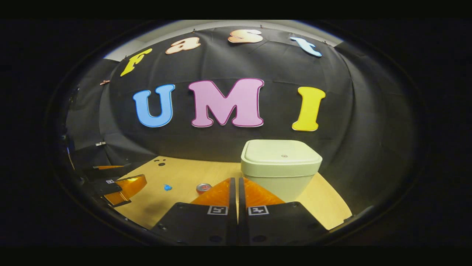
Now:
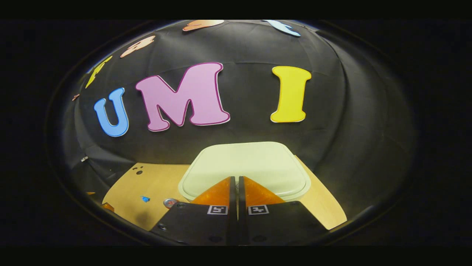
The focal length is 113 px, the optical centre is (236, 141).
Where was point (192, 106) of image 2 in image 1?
[236, 110]
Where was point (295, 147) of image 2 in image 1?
hidden
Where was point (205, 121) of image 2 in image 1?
[244, 124]
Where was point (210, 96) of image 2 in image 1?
[251, 105]
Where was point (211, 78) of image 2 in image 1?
[254, 91]
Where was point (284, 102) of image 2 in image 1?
[303, 115]
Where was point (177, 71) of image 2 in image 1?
[228, 80]
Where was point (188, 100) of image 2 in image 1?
[234, 105]
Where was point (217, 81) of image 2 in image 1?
[258, 94]
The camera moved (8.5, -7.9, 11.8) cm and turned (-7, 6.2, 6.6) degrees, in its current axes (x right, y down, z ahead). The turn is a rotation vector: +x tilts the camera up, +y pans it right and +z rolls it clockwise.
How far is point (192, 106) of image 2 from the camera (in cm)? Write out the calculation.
In image 1: (236, 110)
Lens distortion: too large to triangulate
Depth by eye ≈ 37.0 cm
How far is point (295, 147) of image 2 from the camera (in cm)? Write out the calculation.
In image 1: hidden, so can't triangulate
Depth by eye ≈ 54.0 cm
